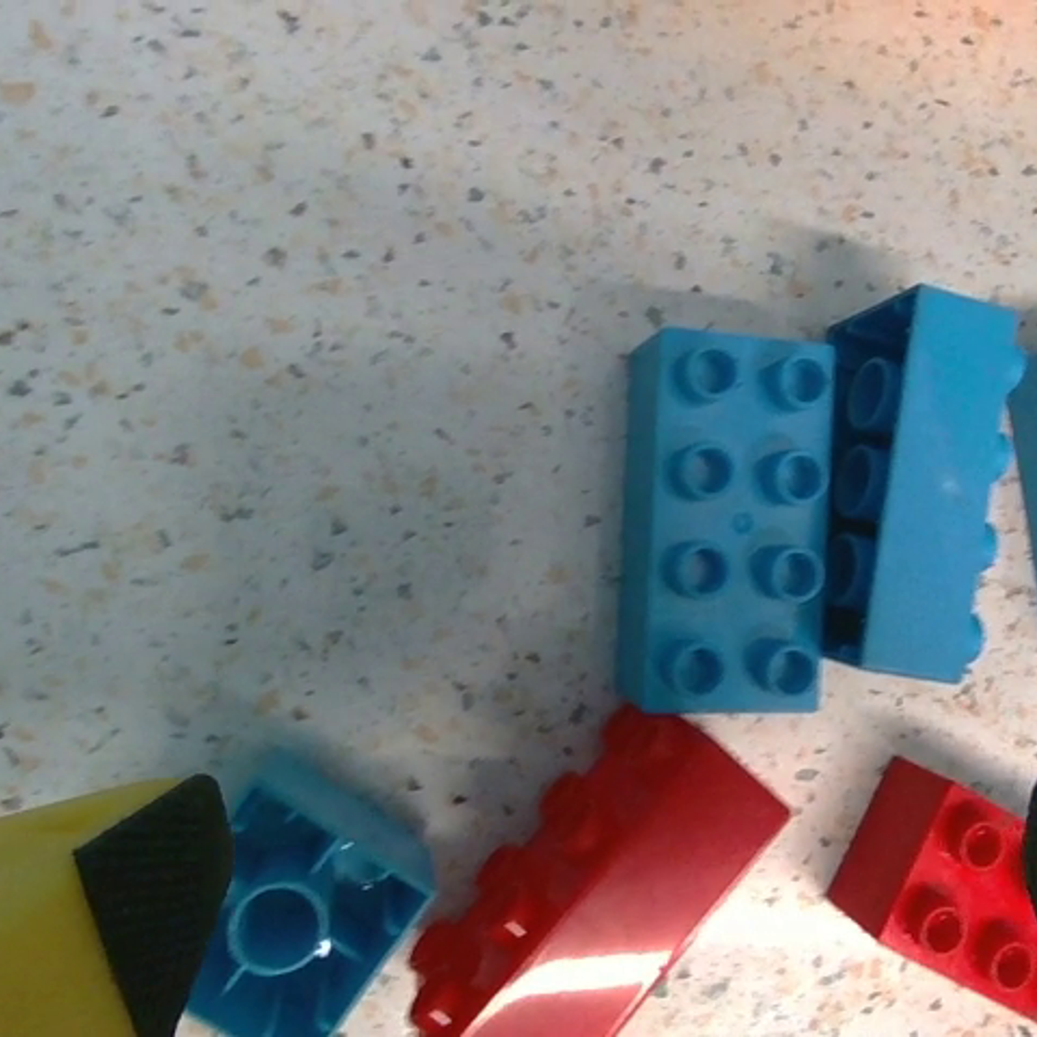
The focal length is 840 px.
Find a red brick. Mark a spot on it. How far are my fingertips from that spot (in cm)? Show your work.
Where the fingertips would meet: pixel (627, 826), depth ≈ 9.3 cm
Red brick: pixel (605, 886), depth ≈ 12.3 cm
Ahead = object depth − fingertip depth = 12.3 − 9.3 = 3.0 cm
Right of the fingertips ≈ -0.3 cm
Down from the fingertips ≈ 2.0 cm
Straight-line distance = √(ahead² + right² + down²) = √(3.0² + (-0.3)² + 2.0²) = 3.6 cm
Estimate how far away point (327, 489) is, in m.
0.143
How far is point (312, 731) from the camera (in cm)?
14.2
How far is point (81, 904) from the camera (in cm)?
7.0
